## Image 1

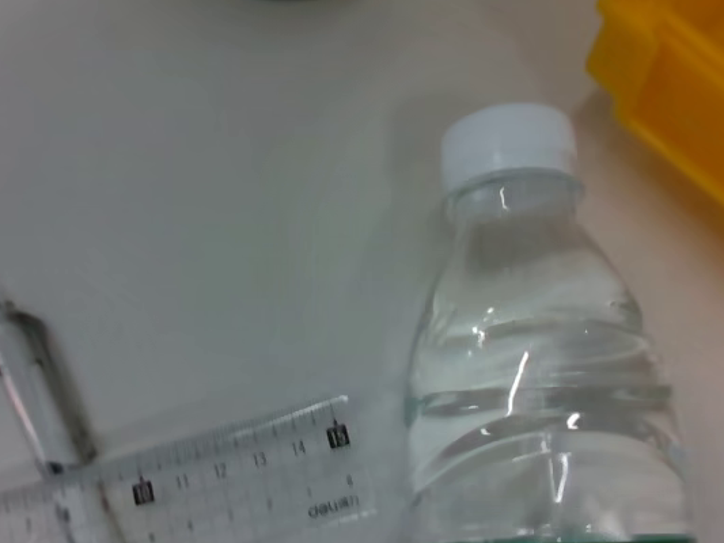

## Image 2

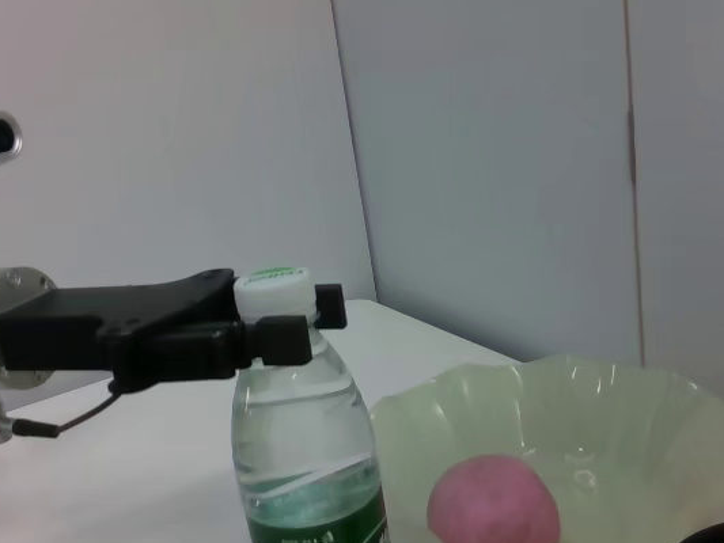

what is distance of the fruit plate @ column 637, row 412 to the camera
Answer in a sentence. I'd say 496 mm.
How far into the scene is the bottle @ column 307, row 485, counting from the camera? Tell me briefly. Looks like 331 mm.
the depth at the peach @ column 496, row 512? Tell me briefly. Depth: 398 mm.
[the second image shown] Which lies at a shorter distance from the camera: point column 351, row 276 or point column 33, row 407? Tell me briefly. Should be point column 33, row 407.
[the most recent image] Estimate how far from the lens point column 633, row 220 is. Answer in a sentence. It's roughly 548 mm from the lens.
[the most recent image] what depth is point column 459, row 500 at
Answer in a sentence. Point column 459, row 500 sits about 407 mm away.
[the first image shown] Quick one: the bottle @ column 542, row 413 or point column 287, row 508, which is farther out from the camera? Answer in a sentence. It would be point column 287, row 508.
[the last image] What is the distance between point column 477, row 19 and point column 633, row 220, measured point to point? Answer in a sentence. It comes to 203 mm.
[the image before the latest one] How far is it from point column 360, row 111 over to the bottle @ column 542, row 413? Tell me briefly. Best guess: 111 mm.
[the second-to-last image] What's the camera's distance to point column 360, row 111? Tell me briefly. Roughly 243 mm.
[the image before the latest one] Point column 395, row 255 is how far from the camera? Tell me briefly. 230 mm or so.
